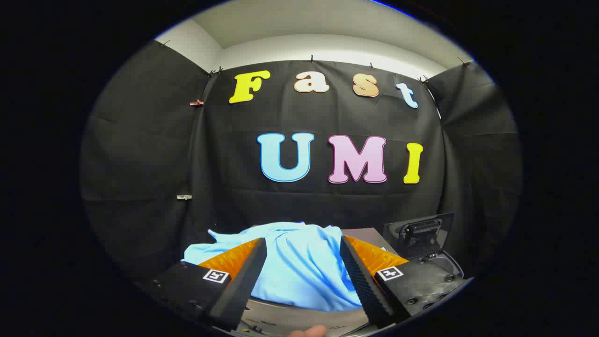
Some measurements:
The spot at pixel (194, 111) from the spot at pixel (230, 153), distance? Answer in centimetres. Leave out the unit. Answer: 42.8
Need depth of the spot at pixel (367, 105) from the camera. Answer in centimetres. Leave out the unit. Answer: 78.2
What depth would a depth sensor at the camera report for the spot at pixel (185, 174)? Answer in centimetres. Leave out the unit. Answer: 67.5
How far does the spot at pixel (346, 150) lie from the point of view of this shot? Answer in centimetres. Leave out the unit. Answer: 80.0
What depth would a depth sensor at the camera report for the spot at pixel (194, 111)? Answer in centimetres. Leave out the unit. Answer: 68.4
